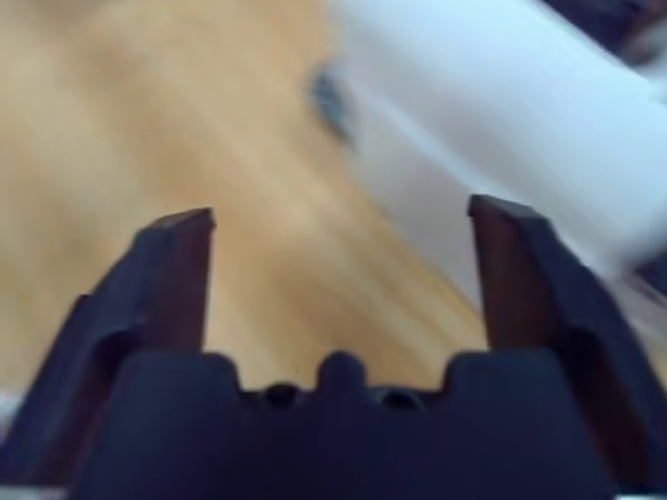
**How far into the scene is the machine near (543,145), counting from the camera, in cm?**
19.5 cm

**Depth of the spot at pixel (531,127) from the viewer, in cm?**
19.5 cm

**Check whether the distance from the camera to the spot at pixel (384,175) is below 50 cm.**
Yes

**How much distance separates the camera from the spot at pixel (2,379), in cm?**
37.0 cm

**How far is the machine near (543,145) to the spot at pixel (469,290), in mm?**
164 mm

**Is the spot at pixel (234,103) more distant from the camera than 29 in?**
No

